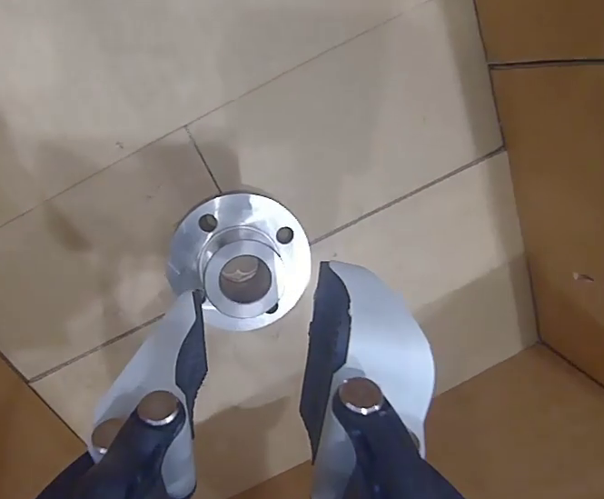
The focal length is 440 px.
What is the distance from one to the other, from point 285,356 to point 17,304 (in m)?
0.114

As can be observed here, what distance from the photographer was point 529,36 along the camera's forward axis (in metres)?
0.150

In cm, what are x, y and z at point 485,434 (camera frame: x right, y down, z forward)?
(8.3, 8.5, 19.4)

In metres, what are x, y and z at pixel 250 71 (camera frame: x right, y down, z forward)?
(-0.019, -0.060, 0.155)

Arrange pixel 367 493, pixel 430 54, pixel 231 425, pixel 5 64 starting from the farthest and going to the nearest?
pixel 231 425, pixel 430 54, pixel 5 64, pixel 367 493

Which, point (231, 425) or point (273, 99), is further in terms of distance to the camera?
point (231, 425)

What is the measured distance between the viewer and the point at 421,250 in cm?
19.3

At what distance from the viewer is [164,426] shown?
3.00 inches

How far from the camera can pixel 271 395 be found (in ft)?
0.667

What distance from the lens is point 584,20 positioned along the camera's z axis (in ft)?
0.427

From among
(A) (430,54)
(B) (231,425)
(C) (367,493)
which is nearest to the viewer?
(C) (367,493)

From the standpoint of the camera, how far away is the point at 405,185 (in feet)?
0.599

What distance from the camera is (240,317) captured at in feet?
0.548

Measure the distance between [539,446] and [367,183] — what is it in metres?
0.133

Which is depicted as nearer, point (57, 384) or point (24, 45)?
point (24, 45)

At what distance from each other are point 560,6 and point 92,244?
170 millimetres

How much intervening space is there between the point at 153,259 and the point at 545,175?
0.154 m

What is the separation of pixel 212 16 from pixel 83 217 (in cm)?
8.2

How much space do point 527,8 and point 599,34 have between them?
2.8 cm

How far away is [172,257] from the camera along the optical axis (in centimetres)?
16.4

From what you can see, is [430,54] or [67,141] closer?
[67,141]

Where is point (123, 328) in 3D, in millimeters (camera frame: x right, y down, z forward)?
(-76, 34, 174)

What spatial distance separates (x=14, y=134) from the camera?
13.8 centimetres
